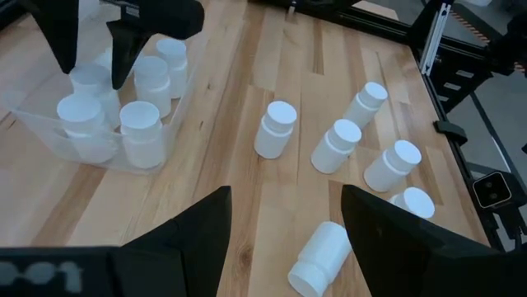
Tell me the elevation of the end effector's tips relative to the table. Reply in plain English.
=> The tips are 18.7 cm up.
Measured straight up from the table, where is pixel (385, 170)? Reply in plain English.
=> It's 4.2 cm up.
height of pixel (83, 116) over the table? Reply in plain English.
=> Its height is 7.4 cm.
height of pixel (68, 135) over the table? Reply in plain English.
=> Its height is 5.2 cm.
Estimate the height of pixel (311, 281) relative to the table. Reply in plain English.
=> It's 3.6 cm up.
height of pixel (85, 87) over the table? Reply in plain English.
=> Its height is 7.0 cm.
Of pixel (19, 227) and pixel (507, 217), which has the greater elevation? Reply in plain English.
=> Pixel (507, 217) is higher.
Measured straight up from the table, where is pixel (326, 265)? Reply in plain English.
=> Its height is 3.7 cm.
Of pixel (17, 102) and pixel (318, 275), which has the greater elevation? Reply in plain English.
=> Pixel (318, 275) is higher.
